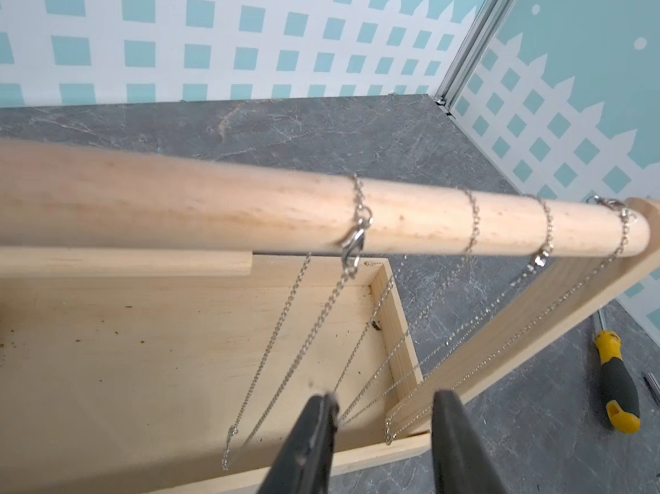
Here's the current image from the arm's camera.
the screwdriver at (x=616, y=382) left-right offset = 25.4 centimeters to the right
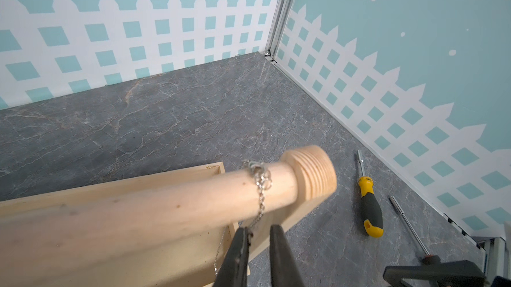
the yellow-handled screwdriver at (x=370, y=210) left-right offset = 20.6 centimeters to the right
